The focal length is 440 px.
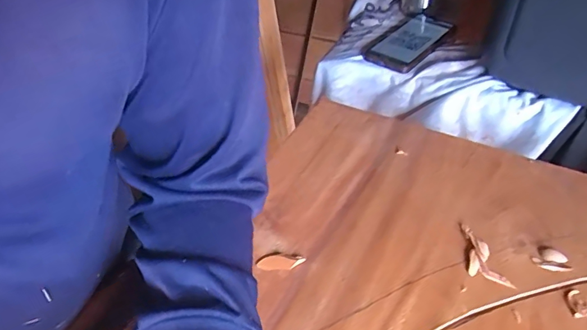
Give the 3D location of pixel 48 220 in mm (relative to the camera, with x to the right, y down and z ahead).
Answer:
(-163, 38, 296)

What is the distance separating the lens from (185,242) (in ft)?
1.03

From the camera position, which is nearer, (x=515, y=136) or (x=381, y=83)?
(x=515, y=136)

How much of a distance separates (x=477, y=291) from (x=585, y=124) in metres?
0.33

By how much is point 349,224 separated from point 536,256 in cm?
17.1

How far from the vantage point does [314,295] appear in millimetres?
374

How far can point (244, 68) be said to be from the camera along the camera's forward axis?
30.1cm

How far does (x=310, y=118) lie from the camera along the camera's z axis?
1.822ft

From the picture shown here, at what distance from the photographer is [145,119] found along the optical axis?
0.30 meters

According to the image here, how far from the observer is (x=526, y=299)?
362 mm

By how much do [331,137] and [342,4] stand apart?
49.60 inches

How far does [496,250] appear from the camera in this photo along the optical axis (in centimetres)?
39.7

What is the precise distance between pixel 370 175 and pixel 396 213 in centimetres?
5.7

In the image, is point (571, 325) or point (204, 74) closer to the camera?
point (204, 74)

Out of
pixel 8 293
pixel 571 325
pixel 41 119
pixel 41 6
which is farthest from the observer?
pixel 571 325

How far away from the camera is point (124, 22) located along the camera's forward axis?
0.733 feet

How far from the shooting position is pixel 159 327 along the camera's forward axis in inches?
11.24

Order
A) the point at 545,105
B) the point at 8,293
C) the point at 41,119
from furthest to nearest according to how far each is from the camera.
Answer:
the point at 545,105, the point at 8,293, the point at 41,119

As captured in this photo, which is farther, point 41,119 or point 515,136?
point 515,136

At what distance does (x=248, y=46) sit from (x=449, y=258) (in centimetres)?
25.8

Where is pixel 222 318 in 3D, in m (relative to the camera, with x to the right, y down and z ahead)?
(-0.046, 0.101, 0.286)

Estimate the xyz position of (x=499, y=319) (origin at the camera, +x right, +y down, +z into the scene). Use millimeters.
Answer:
(167, 126, 351)

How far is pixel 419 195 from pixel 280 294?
18.3 cm
